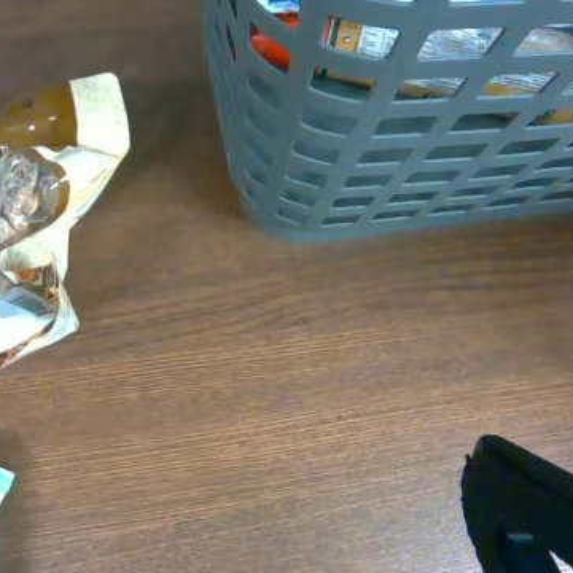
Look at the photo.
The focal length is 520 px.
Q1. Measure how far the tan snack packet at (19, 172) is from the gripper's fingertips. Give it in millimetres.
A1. 252 mm

